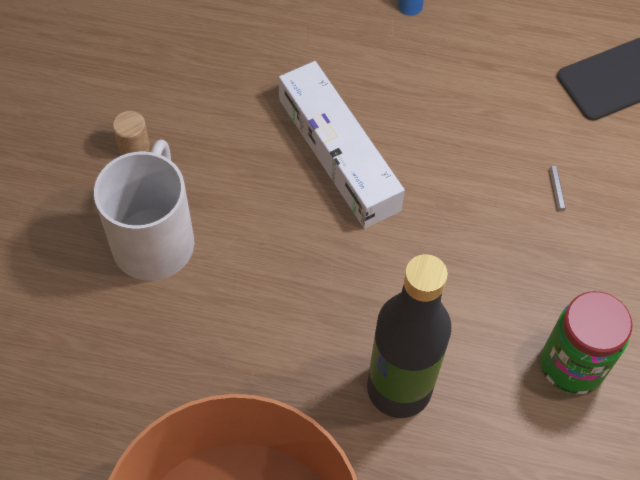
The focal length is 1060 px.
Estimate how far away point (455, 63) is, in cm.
114.9
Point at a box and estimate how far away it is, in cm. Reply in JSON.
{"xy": [341, 144], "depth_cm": 104.5}
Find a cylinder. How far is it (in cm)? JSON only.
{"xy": [130, 132], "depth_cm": 104.7}
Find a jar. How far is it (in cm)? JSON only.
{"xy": [586, 342], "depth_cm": 88.3}
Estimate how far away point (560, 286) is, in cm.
102.1
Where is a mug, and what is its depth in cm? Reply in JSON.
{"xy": [143, 202], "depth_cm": 103.6}
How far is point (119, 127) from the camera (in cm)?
105.0
